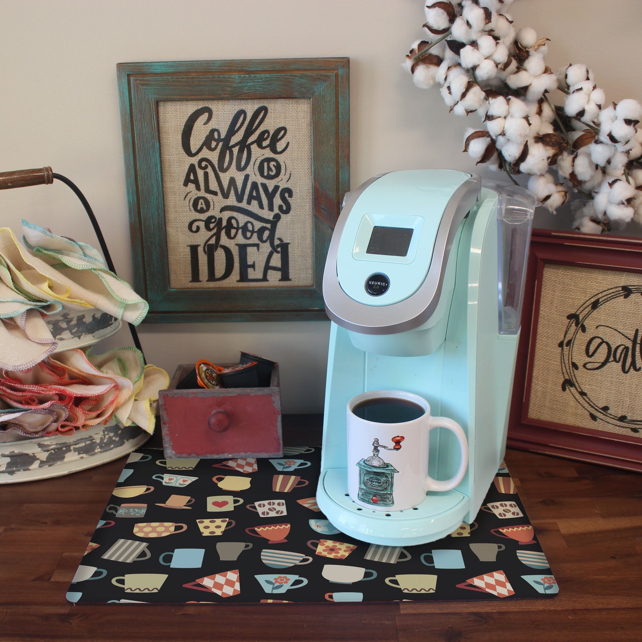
Prompt: how wide the white coffee mug is? In metres, please.
Response: roughly 0.106 m

Prompt: How far does the mint green coffee maker lie from the point of view of this shot? In metres, please.
Response: About 0.788 m from the camera.

Prompt: Actual length of the black mat with cup print at pixel (286, 542), please. In metres, please.
Response: It's 0.398 m long.

